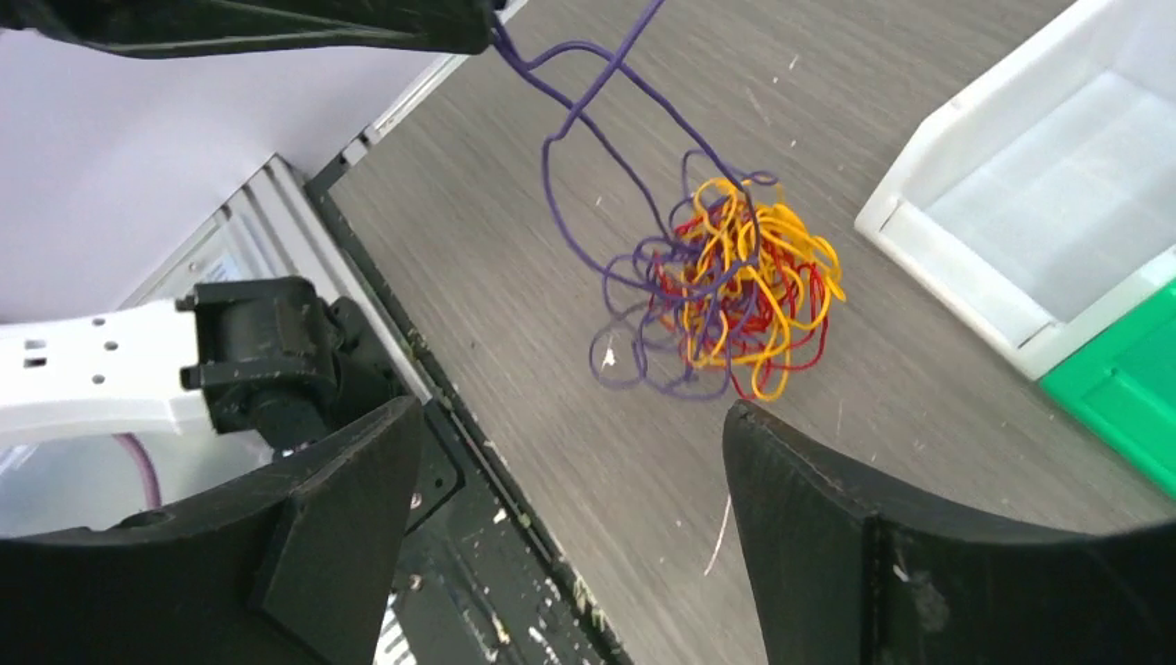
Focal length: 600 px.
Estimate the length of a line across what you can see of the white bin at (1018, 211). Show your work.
Physical size ≈ 12.5 cm
Opposite edges: (985, 74), (1154, 292)
Size in the image = √((1154 - 985)² + (292 - 74)²) = 276 px
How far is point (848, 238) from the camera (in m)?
0.365
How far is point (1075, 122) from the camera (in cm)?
33.8
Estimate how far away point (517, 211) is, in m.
0.467
